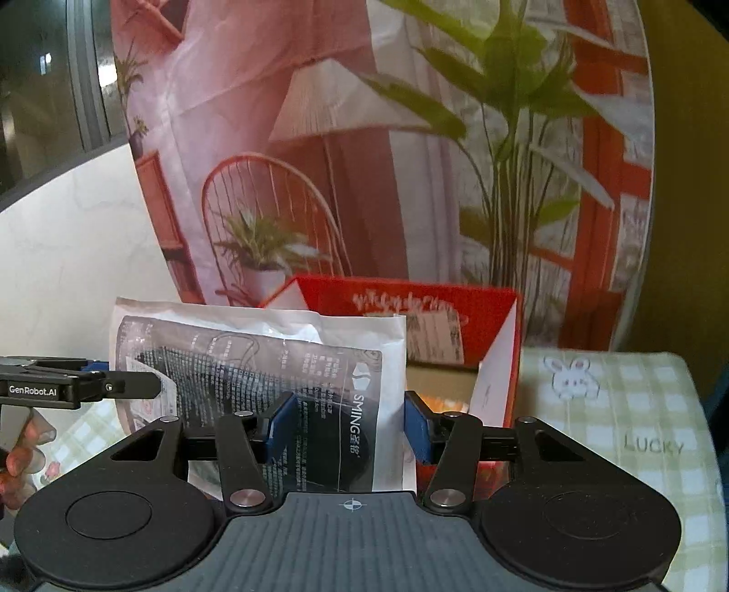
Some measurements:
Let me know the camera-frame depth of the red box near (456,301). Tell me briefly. The depth is 392 millimeters.
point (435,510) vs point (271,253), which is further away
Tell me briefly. Point (271,253), I'd say.
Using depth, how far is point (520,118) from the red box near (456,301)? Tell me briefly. Around 274 millimeters, point to point.
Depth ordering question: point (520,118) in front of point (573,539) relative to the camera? No.
